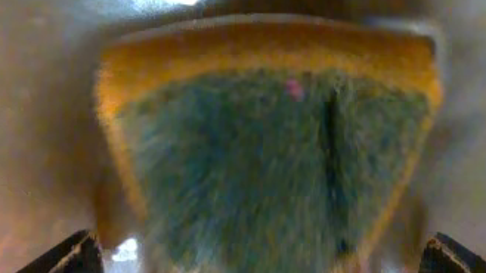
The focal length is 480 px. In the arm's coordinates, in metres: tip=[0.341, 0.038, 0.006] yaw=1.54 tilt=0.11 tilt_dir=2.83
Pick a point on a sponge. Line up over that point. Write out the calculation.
Sponge: at (268, 111)
Where the gripper would land: (256, 234)
Offset right in the image ~ 0.001 m
Offset up in the image ~ 0.034 m
Image right, in the arm's axes = (cos(yaw), sin(yaw)) = (cos(1.54), sin(1.54)) = (0.031, 1.000)
Image up, in the arm's axes = (-sin(yaw), cos(yaw)) = (-1.000, 0.031)
Move = offset right * image right + offset up * image up = 0.001 * (0.031, 1.000) + 0.034 * (-1.000, 0.031) = (-0.034, 0.002) m
Target = tip + move = (0.341, 0.038) + (-0.034, 0.002) = (0.307, 0.040) m
Length of the move = sqrt((-0.034)**2 + 0.002**2) = 0.034 m
Lined up to begin with (within 0.02 m)? 0.034 >= 0.02, so no
